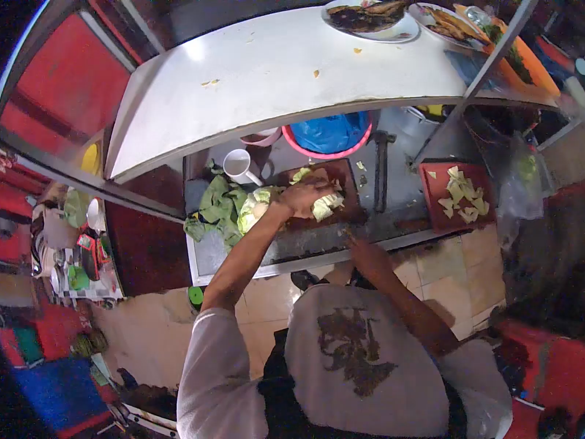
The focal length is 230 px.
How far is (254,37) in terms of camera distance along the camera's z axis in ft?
1.172

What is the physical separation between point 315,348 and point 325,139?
0.472 m

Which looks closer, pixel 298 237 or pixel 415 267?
pixel 298 237

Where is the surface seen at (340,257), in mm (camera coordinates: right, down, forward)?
(131, 106, 608)

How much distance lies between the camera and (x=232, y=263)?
1.323 ft

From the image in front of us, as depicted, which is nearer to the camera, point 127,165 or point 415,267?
point 127,165

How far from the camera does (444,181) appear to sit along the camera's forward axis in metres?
0.552

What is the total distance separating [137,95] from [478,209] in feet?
3.291

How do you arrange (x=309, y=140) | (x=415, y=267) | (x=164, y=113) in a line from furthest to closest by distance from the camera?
(x=415, y=267) > (x=309, y=140) > (x=164, y=113)

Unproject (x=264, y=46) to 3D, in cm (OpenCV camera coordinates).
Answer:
(-6.8, -33.8, 34.8)

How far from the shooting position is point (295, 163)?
78.2cm

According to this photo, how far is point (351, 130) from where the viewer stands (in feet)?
1.780

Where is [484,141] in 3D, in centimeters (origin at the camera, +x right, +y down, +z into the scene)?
(59.9, -24.7, 48.7)

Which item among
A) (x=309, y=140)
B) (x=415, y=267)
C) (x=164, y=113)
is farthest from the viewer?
(x=415, y=267)

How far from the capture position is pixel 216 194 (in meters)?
0.586

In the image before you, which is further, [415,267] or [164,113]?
[415,267]

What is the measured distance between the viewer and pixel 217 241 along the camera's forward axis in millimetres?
649

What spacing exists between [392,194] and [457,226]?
0.776ft

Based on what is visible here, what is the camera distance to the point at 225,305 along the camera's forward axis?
1.123 ft

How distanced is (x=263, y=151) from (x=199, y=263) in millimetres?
394

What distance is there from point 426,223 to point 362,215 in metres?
0.191

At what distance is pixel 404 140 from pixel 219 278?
2.126 ft

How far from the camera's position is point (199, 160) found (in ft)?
2.298
